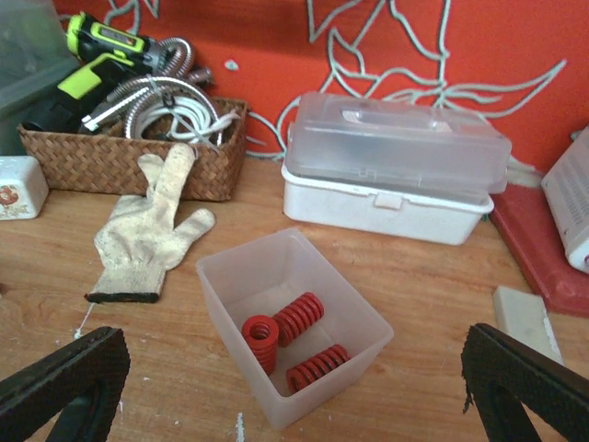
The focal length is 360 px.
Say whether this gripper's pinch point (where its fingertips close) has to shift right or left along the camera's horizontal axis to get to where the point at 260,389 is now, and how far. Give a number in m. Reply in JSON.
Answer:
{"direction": "left", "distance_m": 0.023}

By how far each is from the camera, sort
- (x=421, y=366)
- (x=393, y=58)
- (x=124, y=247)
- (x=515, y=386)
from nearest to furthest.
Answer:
1. (x=515, y=386)
2. (x=421, y=366)
3. (x=124, y=247)
4. (x=393, y=58)

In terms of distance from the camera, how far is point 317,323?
1.178ft

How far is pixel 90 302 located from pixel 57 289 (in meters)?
0.040

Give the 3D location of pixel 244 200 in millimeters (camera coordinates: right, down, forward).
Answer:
(-67, -27, 509)

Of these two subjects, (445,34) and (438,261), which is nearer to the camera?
(438,261)

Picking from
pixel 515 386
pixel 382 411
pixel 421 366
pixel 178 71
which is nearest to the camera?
pixel 515 386

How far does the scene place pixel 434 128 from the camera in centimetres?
42.7

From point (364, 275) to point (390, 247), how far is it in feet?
0.225

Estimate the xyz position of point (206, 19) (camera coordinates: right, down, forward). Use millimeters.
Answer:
(-125, -295, 524)

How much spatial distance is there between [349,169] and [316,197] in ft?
0.182

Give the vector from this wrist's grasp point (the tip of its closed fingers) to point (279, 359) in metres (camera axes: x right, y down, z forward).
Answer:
(-0.012, 0.095, 0.230)

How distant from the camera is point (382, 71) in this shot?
53.5 centimetres

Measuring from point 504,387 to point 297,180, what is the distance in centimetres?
37.1

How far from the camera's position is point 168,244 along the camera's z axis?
16.17 inches

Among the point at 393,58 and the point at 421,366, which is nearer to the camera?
the point at 421,366

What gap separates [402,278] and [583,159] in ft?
0.957

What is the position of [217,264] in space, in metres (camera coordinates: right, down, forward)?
(-0.067, 0.041, 0.324)

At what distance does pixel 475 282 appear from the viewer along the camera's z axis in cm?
43.5

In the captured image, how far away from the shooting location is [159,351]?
31.9 cm

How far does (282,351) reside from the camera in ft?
1.091

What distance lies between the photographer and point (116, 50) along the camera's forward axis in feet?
1.606

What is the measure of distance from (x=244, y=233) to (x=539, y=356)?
39.9 centimetres

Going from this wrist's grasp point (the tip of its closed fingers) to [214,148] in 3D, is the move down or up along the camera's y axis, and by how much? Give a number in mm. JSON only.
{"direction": "up", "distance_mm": 117}

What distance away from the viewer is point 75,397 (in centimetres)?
7.5

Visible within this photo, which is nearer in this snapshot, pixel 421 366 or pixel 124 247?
pixel 421 366

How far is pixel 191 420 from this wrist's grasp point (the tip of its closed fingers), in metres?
0.235
